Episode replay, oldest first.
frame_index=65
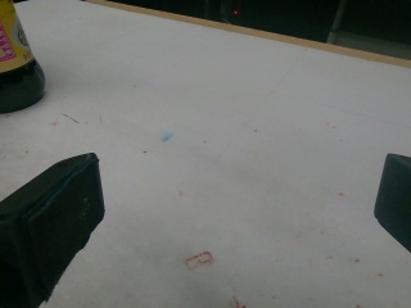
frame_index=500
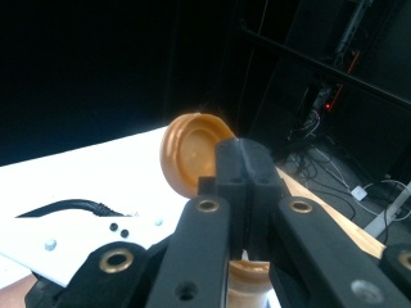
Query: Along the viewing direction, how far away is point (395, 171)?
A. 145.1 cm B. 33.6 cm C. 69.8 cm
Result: A.
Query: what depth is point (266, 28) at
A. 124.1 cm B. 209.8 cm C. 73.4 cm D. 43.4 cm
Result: A.
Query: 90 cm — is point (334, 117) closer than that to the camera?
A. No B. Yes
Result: A.
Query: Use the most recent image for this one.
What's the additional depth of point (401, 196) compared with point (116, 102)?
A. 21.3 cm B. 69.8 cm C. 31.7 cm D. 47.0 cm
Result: C.
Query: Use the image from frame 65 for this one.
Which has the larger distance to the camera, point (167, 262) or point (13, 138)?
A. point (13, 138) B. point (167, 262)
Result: A.
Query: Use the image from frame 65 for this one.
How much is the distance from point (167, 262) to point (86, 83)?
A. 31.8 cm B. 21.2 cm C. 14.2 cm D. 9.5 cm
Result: B.
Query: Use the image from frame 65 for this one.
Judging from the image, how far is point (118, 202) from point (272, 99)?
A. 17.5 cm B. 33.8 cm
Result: A.
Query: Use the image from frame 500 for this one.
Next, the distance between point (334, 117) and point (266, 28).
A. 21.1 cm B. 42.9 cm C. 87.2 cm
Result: C.
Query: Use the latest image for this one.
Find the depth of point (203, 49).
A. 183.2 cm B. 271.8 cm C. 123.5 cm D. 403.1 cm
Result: C.
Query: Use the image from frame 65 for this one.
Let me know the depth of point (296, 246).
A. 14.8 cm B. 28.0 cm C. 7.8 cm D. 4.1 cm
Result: A.
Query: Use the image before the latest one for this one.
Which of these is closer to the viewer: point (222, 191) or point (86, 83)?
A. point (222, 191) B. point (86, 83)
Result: A.
